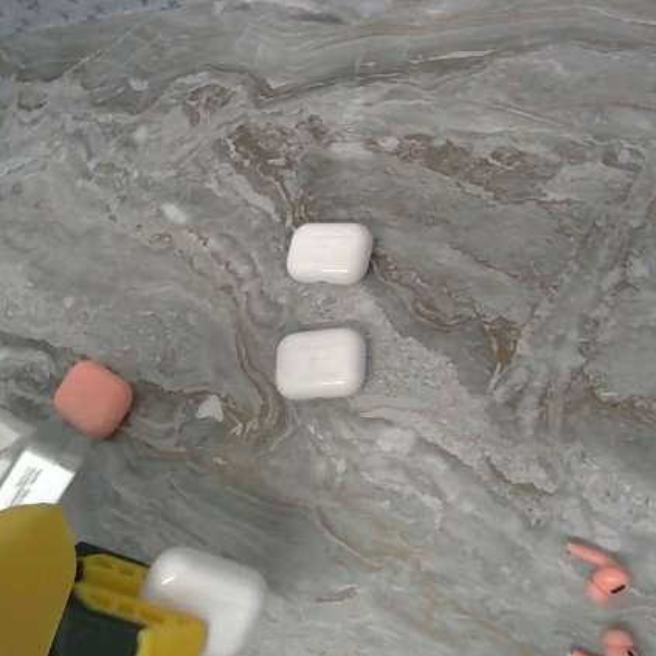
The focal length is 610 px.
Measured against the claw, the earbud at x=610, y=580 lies right.
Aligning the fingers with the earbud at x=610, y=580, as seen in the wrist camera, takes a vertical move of 6.9 inches down.
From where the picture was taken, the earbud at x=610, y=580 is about 11.4 inches away.
